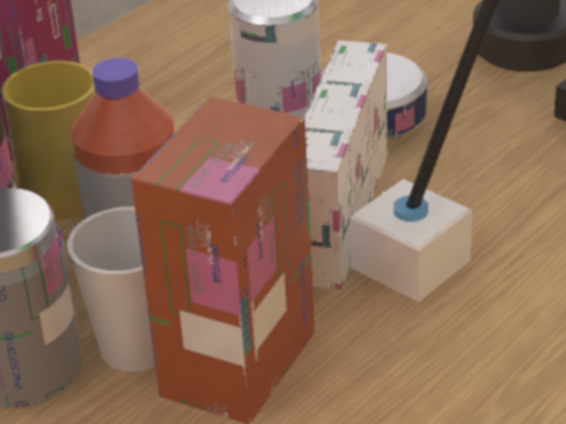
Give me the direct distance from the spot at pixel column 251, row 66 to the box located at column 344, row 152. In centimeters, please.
about 15.8cm
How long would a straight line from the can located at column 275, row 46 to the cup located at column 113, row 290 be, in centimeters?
about 26.4cm
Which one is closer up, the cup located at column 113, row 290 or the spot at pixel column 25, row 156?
the cup located at column 113, row 290
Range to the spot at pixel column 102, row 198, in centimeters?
about 100.0cm
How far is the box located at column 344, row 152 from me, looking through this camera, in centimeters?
about 97.5cm
